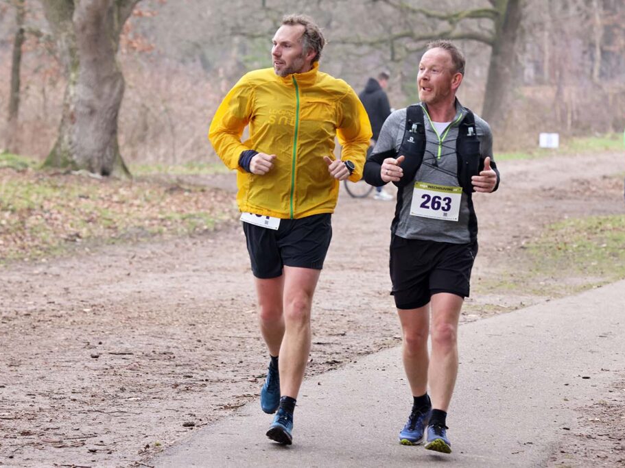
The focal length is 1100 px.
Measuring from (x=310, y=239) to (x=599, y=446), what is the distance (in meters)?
1.80

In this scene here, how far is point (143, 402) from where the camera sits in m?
6.39

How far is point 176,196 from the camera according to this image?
19.6 m

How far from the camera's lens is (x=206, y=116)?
96.2ft

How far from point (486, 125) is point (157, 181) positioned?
16.3 m

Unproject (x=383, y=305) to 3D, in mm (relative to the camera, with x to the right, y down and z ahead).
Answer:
(670, 677, 10283)

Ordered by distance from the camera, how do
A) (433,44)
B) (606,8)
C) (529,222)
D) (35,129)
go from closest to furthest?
(433,44)
(529,222)
(35,129)
(606,8)

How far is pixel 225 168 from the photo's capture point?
1088 inches

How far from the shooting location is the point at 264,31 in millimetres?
36769

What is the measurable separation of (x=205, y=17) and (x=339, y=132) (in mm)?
45333

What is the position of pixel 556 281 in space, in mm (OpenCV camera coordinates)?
(2669, 525, 11942)

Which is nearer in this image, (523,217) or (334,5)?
(523,217)

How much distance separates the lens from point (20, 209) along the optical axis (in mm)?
15779

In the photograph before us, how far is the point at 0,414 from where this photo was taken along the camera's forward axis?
20.0 feet

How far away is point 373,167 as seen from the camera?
5.50m

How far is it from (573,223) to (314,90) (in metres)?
12.1

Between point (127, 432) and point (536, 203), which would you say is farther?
point (536, 203)

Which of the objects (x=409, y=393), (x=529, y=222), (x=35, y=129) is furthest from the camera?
(x=35, y=129)

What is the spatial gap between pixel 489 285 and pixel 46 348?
5.32m

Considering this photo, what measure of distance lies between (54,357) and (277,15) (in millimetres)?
29675

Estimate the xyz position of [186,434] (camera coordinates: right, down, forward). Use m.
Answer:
(-0.64, 1.02, 5.58)

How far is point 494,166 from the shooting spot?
558 cm

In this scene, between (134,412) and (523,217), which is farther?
(523,217)
